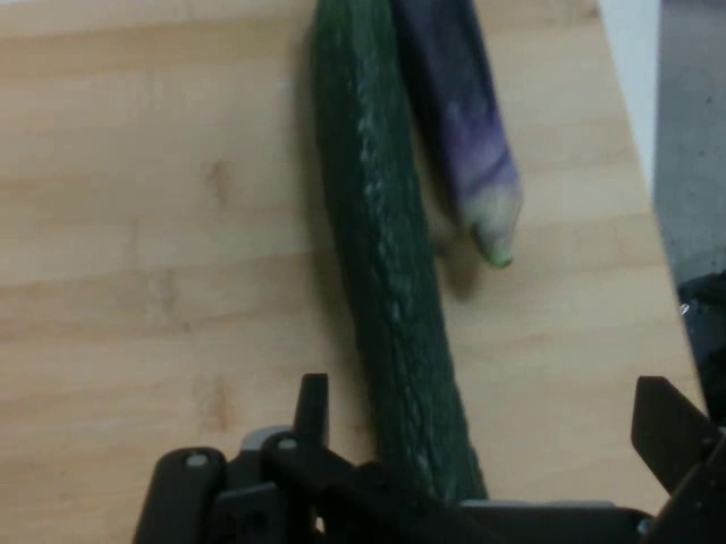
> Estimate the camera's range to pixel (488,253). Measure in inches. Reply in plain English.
Seen from the camera, pixel (488,253) lies at a depth of 10.6 in.
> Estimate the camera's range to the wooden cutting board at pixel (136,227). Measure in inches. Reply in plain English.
Seen from the camera, the wooden cutting board at pixel (136,227) lies at a depth of 11.6 in.
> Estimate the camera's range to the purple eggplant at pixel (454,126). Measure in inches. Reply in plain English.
Seen from the camera, the purple eggplant at pixel (454,126) lies at a depth of 10.9 in.
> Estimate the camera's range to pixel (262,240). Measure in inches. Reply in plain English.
Seen from the camera, pixel (262,240) lies at a depth of 11.6 in.
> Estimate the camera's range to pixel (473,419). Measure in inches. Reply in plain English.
Seen from the camera, pixel (473,419) lies at a depth of 11.1 in.
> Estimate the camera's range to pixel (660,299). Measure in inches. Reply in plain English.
Seen from the camera, pixel (660,299) lies at a depth of 11.7 in.
